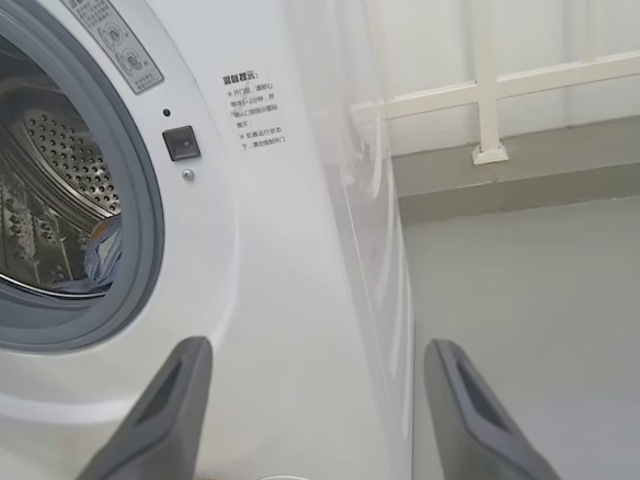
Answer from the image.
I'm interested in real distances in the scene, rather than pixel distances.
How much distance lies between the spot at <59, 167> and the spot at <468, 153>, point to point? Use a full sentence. The spot at <59, 167> and the spot at <468, 153> sit about 89.9 centimetres from each other.
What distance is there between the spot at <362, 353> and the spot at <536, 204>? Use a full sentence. Measured point to point, the spot at <362, 353> and the spot at <536, 204> are 87.7 centimetres apart.
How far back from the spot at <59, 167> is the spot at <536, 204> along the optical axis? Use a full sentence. Subtracting the depth of the spot at <59, 167> from that of the spot at <536, 204> gives 37.2 centimetres.
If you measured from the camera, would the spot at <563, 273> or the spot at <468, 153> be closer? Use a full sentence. In this photo, of the spot at <563, 273> and the spot at <468, 153>, the one closer to the camera is the spot at <563, 273>.
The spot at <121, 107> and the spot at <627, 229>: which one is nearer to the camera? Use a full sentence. Looking at the spot at <121, 107> and the spot at <627, 229>, the camera sits closer to the spot at <121, 107>.
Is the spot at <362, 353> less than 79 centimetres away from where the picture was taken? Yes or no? yes
